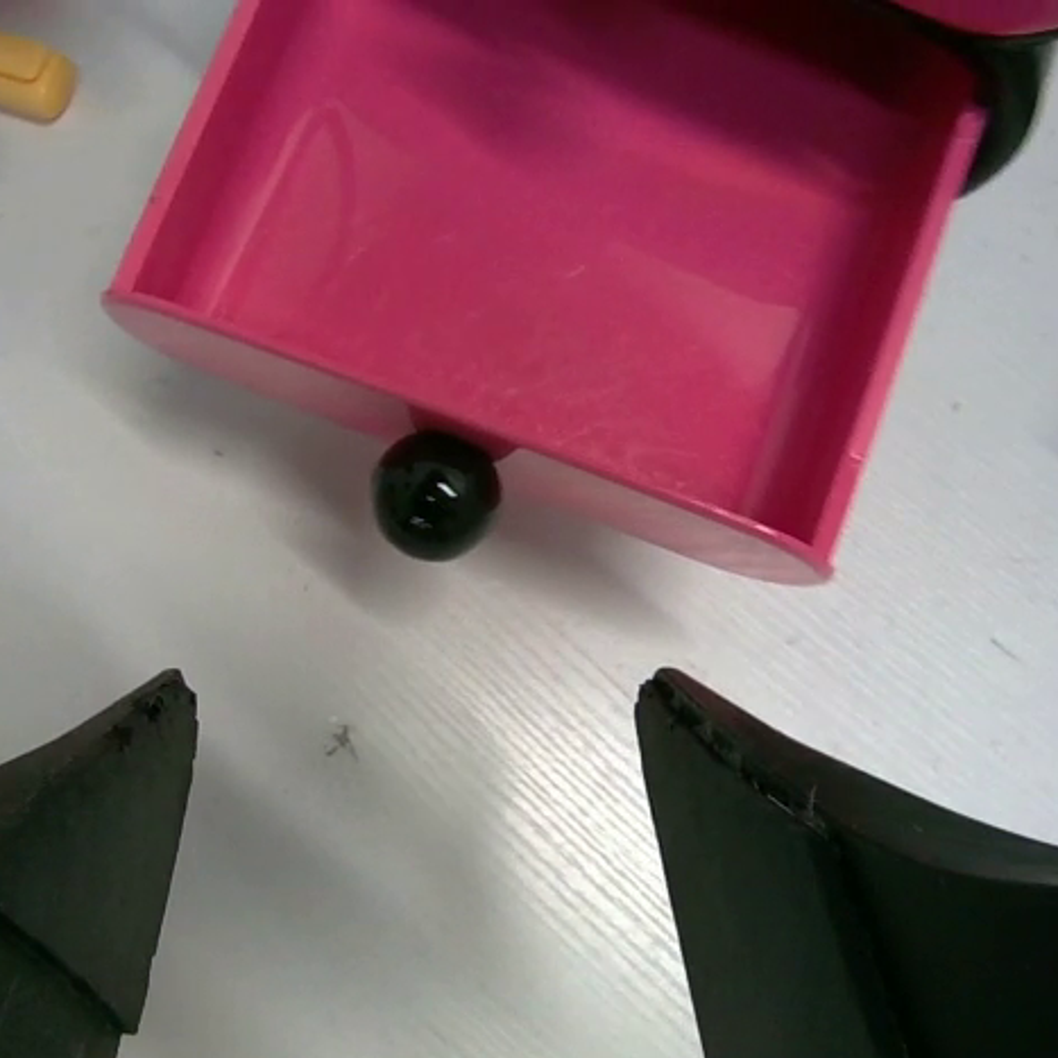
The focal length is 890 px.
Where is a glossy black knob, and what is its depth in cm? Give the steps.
Location: (438, 485)
Edge pixels: (374, 473), (492, 520)
Apparent size = sqrt((492 - 374)^2 + (520 - 473)^2) = 127 px
True size: about 2.8 cm
Depth = focal length * true size / apparent size = 890 * 2.8 / 127 = 19.6 cm
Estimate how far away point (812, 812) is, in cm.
8.5
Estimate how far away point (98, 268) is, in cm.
29.6
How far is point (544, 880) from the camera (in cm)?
25.3
